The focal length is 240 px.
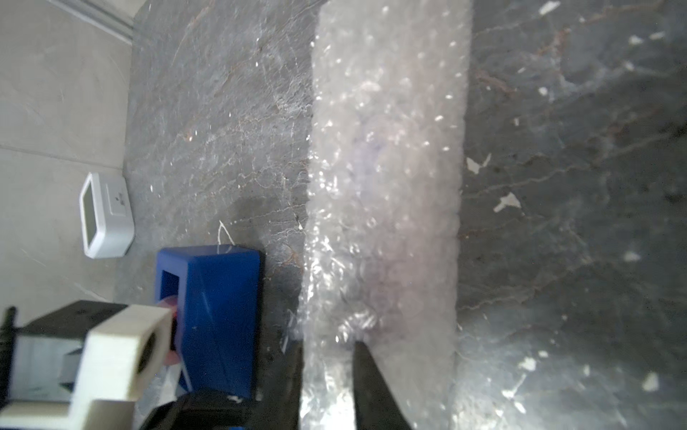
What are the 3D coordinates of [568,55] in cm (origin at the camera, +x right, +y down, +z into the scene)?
(11.1, -7.0, 11.3)

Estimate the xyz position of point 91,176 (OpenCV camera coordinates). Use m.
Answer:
(-0.414, -0.062, 0.416)

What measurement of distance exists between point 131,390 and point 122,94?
63.8 cm

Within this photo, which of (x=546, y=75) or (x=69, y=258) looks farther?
(x=69, y=258)

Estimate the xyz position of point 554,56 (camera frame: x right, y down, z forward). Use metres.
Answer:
(0.107, -0.071, 0.115)

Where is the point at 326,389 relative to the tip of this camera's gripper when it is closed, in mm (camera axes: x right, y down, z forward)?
(-3, 21, 11)

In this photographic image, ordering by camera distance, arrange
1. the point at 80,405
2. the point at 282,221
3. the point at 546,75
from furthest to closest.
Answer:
the point at 282,221, the point at 546,75, the point at 80,405

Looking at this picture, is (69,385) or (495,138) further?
(495,138)

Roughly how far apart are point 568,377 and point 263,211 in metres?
0.217

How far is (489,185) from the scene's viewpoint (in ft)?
0.416

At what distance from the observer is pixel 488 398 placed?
0.122 metres

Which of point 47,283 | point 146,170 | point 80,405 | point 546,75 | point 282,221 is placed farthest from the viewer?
point 47,283

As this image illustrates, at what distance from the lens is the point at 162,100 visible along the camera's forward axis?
37.0 cm

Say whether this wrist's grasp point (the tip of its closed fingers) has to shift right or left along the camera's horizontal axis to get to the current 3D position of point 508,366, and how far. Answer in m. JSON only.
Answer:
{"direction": "right", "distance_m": 0.087}

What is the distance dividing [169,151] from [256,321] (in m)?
0.270

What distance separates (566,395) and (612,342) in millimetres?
29

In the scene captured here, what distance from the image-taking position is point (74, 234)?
48.5cm

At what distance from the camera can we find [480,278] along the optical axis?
0.127 meters

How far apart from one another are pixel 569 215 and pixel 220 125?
0.991ft

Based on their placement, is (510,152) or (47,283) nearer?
(510,152)

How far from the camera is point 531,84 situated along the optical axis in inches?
4.70

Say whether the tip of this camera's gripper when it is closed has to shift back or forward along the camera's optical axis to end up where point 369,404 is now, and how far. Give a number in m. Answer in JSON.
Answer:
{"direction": "back", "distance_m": 0.031}

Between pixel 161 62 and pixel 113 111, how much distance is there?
0.234m

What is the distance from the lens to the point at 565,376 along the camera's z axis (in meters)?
0.107

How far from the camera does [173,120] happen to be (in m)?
0.345

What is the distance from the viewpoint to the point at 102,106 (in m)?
0.500

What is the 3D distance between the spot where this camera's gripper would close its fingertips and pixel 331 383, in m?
0.022
